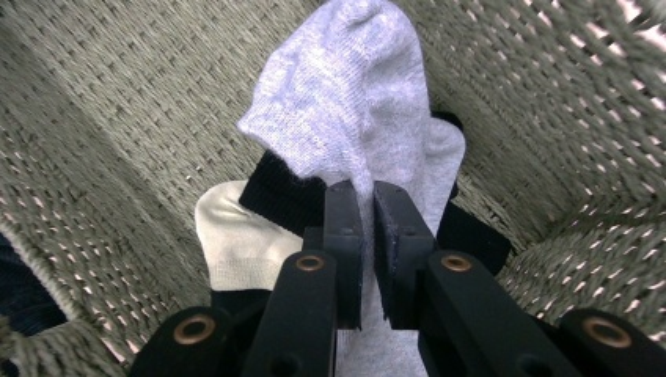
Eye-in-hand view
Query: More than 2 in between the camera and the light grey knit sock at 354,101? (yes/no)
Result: yes
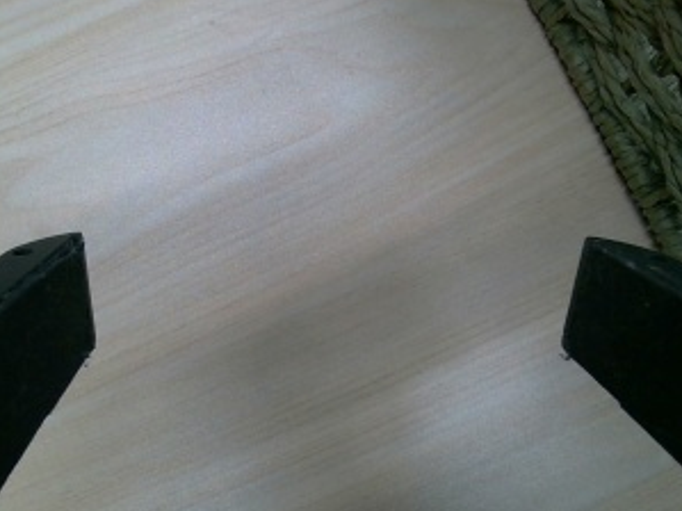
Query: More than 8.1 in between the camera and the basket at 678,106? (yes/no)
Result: no
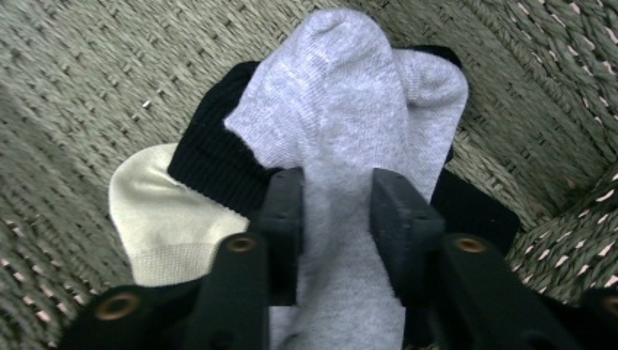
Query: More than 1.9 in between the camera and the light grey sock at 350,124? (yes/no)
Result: yes
